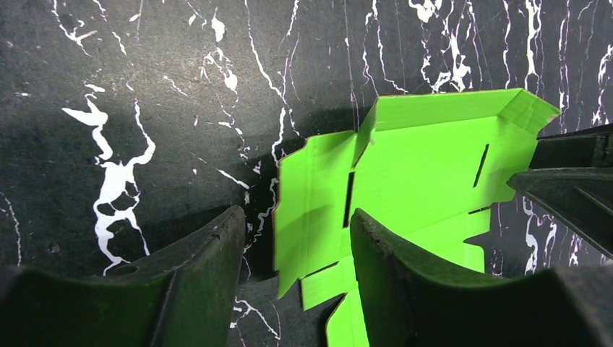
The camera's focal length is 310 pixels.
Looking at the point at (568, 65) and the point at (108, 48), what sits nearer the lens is the point at (108, 48).
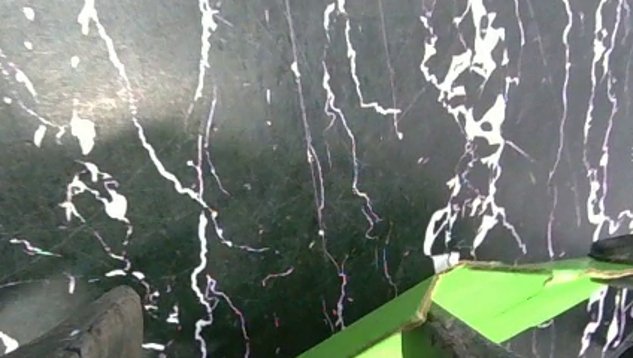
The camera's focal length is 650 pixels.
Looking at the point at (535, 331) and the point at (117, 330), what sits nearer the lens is the point at (117, 330).
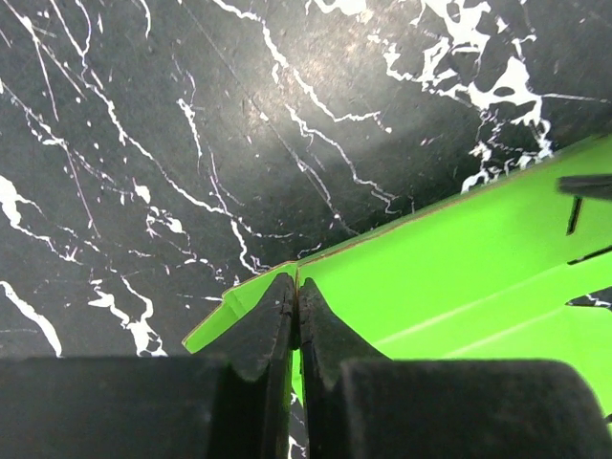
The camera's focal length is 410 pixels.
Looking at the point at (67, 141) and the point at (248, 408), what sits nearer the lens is the point at (248, 408).
